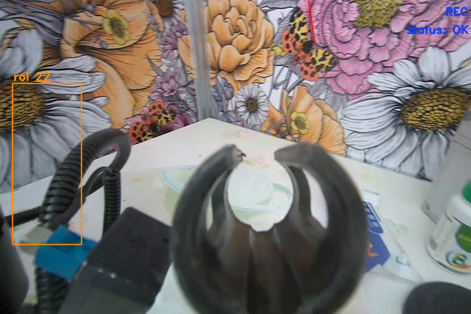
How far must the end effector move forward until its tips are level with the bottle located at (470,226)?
The fingertips would draw even with the bottle located at (470,226) after a forward move of 4.5 inches.
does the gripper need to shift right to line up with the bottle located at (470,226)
Yes.
